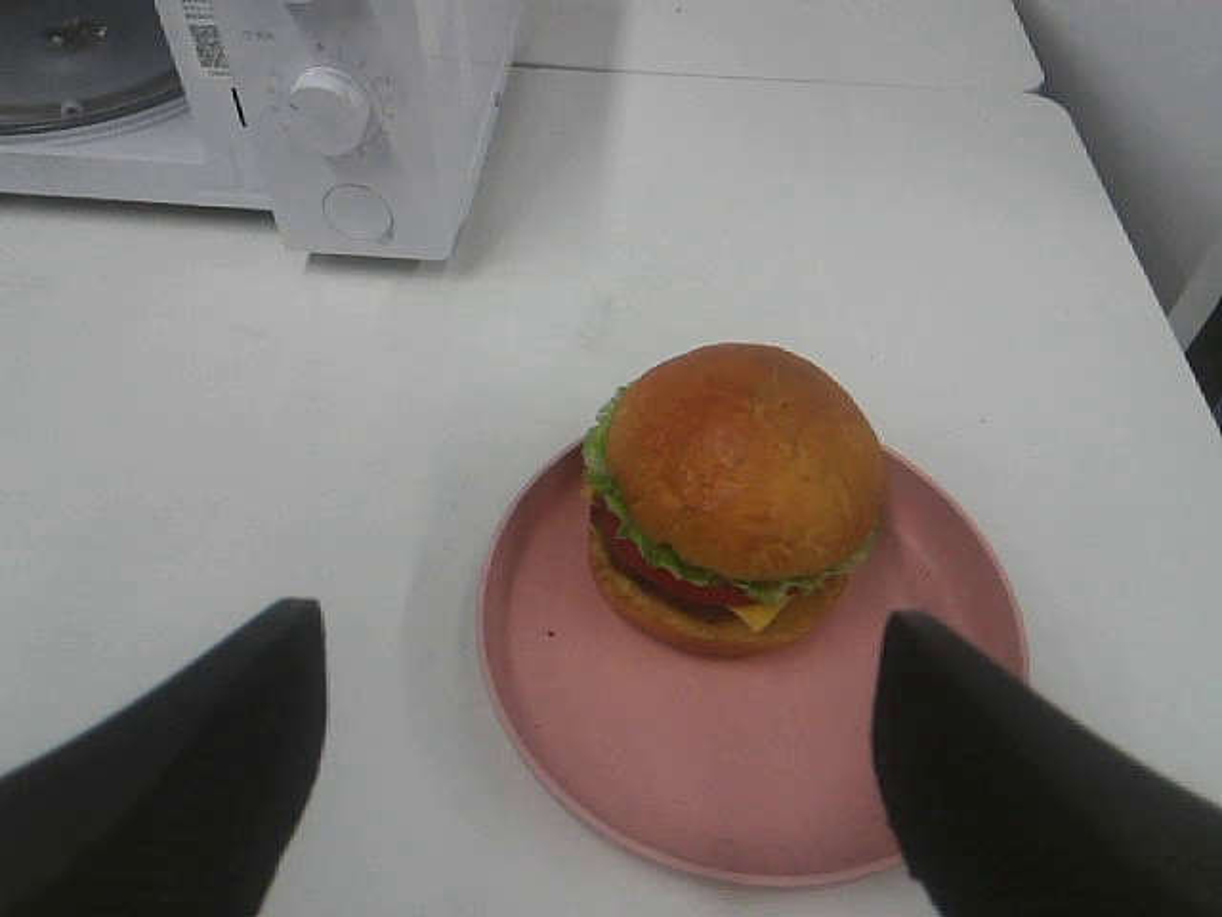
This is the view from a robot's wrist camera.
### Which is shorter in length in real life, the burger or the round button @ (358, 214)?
the round button

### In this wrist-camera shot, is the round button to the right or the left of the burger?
left

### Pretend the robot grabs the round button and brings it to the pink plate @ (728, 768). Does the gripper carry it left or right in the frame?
right

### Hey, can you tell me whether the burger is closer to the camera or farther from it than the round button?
closer

